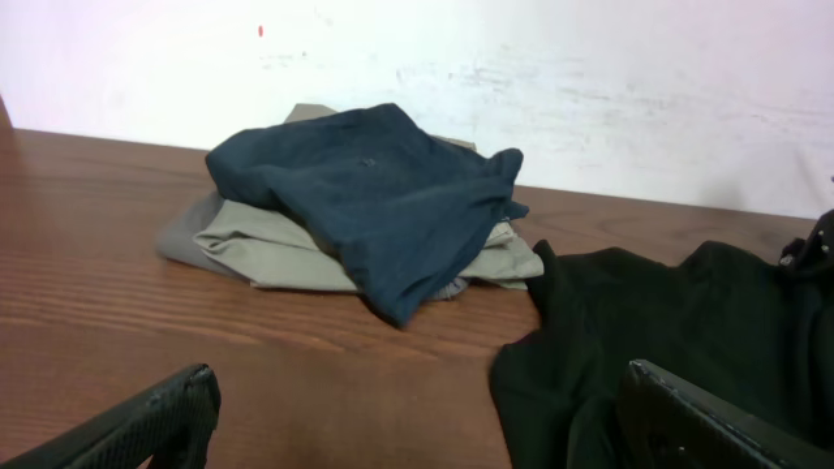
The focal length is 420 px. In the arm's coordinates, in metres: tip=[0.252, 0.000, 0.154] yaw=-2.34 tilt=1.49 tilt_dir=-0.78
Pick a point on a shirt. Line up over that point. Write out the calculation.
Shirt: at (679, 325)
Spot straight below the gripper: below the image
Gap right in the image ≈ 0.257 m
Gap up in the image ≈ 0.221 m
Image right, in the arm's axes = (cos(yaw), sin(yaw)) = (cos(-2.34), sin(-2.34)) = (-0.696, -0.718)
Image up, in the arm's axes = (-sin(yaw), cos(yaw)) = (0.718, -0.696)
Move = gap right × image right + gap up × image up = 0.257 × (-0.696, -0.718) + 0.221 × (0.718, -0.696) = (-0.020, -0.338) m
Target = tip + move = (0.252, 0.000) + (-0.020, -0.338) = (0.232, -0.338) m
Length of the move = √((-0.020)² + (-0.338)²) = 0.339 m
Lined up before the move (within 0.02 m)? 0.339 ≥ 0.02, so no
